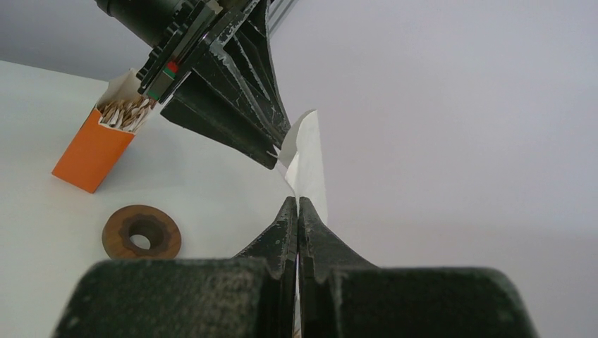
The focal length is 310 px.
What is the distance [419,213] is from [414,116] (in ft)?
0.651

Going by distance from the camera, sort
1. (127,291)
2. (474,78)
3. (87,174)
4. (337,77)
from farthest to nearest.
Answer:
1. (337,77)
2. (474,78)
3. (87,174)
4. (127,291)

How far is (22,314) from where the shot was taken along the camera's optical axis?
11.68 inches

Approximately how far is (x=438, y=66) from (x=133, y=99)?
544 millimetres

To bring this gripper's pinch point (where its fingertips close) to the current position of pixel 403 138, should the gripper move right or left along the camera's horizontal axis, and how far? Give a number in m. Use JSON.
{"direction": "right", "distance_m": 0.212}

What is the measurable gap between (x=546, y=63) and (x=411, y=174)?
28.8cm

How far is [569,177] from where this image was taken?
19.24 inches

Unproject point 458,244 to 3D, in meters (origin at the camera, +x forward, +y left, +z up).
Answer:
(0.581, -0.301, -0.146)

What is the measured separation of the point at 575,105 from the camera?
18.96 inches

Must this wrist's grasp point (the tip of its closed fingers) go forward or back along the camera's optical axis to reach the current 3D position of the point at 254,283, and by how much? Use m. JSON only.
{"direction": "back", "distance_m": 0.117}

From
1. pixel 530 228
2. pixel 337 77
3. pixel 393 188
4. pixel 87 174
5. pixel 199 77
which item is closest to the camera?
pixel 199 77

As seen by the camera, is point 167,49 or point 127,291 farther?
point 167,49

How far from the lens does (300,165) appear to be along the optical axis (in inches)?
5.75

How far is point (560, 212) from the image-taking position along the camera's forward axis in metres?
0.496

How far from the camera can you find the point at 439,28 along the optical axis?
0.586 meters

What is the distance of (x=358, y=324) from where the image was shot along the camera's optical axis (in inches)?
1.15

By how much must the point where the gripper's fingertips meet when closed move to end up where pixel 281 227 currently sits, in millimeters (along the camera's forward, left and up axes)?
(-48, 5, -2)

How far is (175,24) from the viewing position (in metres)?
0.163

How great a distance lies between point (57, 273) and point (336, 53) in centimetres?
64.3

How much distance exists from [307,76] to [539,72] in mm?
463

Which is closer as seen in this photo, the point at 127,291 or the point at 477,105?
the point at 127,291

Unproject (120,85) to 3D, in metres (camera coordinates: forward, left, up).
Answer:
(0.433, 0.259, 0.120)

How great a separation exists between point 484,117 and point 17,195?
0.713 meters

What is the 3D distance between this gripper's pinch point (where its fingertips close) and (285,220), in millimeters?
41

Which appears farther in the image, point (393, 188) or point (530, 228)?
point (393, 188)

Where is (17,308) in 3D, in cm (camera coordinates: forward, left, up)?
(29.7, 28.0, -13.7)

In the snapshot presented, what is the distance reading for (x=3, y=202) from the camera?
0.348m
